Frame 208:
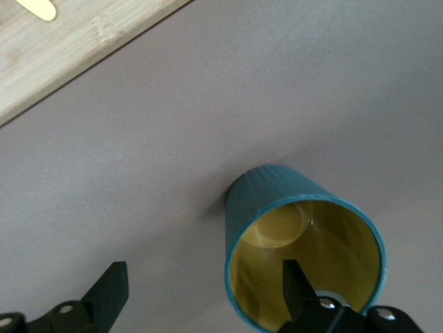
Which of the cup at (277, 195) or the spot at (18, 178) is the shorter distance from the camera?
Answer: cup at (277, 195)
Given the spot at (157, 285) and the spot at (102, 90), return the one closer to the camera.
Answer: spot at (102, 90)
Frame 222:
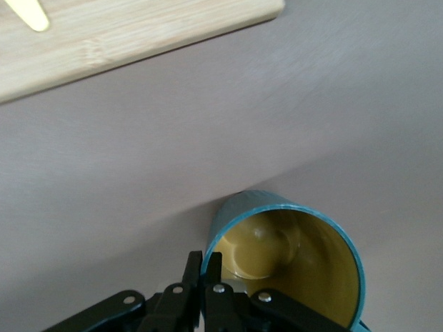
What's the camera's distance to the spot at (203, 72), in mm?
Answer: 216
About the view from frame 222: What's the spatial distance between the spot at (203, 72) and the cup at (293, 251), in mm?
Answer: 157
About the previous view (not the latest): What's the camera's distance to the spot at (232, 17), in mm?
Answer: 198
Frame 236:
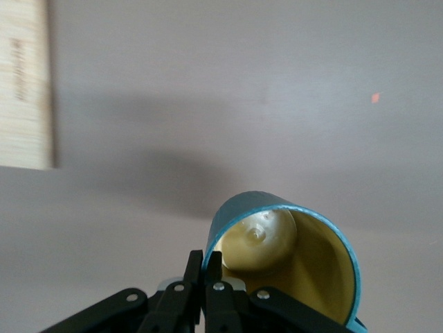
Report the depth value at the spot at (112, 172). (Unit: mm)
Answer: 358
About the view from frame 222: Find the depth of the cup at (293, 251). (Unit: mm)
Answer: 218
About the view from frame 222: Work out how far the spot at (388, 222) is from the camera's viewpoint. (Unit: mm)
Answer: 249
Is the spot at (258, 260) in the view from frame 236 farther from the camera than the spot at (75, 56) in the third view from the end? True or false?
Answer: true
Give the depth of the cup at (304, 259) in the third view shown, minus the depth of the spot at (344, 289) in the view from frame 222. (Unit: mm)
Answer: 46
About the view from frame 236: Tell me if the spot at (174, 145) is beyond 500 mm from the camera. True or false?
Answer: false
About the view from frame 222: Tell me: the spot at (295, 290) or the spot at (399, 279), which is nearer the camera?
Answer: spot at (295, 290)
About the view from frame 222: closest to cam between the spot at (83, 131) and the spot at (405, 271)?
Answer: spot at (83, 131)
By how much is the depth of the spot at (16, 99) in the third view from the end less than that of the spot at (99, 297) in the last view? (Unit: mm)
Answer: 208
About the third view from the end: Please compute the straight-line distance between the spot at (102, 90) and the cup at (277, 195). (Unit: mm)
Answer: 158
